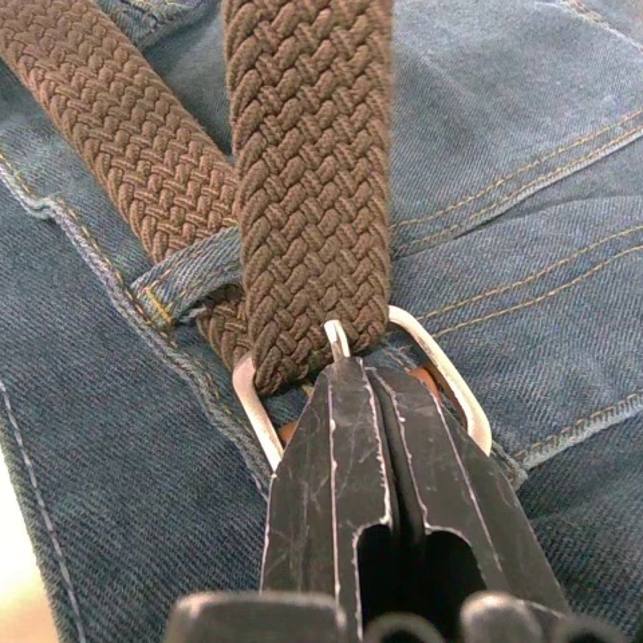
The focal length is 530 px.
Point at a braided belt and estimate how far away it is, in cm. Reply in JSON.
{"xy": [302, 193], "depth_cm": 9.8}
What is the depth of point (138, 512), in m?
0.097
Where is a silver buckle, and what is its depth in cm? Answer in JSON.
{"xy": [269, 449], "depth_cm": 10.4}
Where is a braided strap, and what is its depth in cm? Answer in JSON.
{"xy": [308, 60], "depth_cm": 9.2}
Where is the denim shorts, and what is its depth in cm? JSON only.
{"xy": [576, 204], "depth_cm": 16.0}
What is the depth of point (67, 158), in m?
0.146
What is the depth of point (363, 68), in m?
0.095
